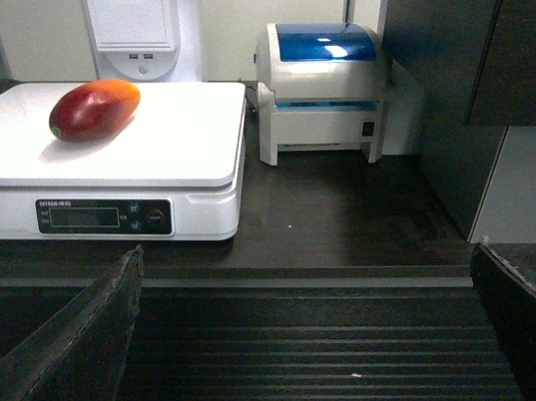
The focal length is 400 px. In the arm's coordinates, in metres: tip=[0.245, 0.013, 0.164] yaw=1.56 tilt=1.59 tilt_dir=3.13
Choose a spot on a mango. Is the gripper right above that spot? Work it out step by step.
Mango: pixel (94, 109)
Going straight down, the gripper lands: below the picture
Gap right in the picture ≈ -0.186 m
Gap up in the picture ≈ 0.301 m
Picture right, in the arm's axes = (cos(yaw), sin(yaw)) = (cos(1.56), sin(1.56)) = (0.011, 1.000)
Picture up, in the arm's axes = (-sin(yaw), cos(yaw)) = (-1.000, 0.011)
Move = gap right × picture right + gap up × picture up = -0.186 × (0.011, 1.000) + 0.301 × (-1.000, 0.011) = (-0.303, -0.183) m
Target = tip + move = (0.245, 0.013) + (-0.303, -0.183) = (-0.058, -0.170) m
Length of the move = √((-0.303)² + (-0.183)²) = 0.354 m
Lined up (within 0.02 m)? 0.354 ≥ 0.02, so no
